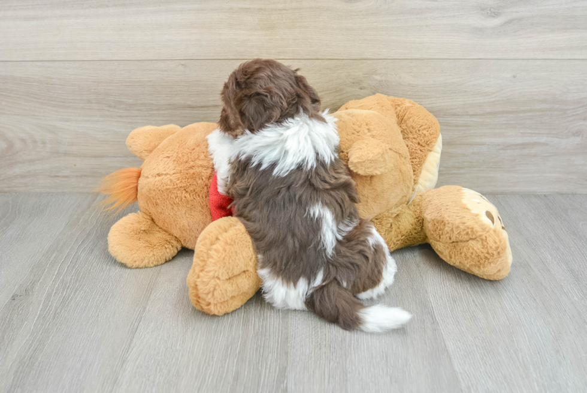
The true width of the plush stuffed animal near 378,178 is 206 mm.
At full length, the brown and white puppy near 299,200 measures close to 283 mm.
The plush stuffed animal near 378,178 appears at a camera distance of 589 mm.
